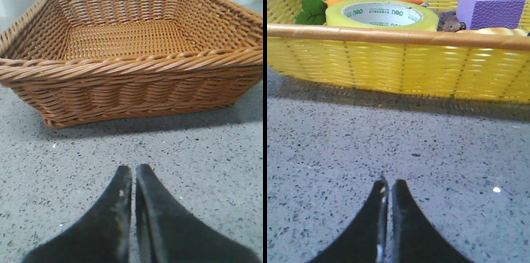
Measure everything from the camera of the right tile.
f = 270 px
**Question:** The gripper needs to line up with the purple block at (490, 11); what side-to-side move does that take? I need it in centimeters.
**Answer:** 11.9 cm to the right

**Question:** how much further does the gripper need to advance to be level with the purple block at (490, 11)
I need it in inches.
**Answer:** About 9.4 in

